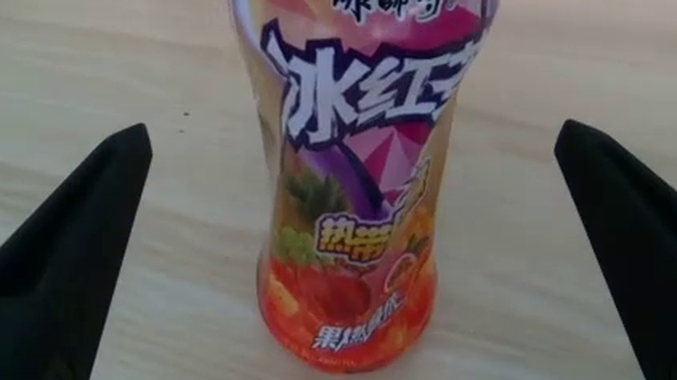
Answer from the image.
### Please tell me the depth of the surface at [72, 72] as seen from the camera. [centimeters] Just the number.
32.4

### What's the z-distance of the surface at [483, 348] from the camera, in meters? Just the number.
0.199

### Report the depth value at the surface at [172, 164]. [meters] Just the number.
0.265

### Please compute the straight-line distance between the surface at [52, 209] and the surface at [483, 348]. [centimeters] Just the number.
16.1

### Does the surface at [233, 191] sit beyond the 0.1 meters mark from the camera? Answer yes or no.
Yes.

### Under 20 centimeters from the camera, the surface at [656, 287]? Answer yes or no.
Yes.

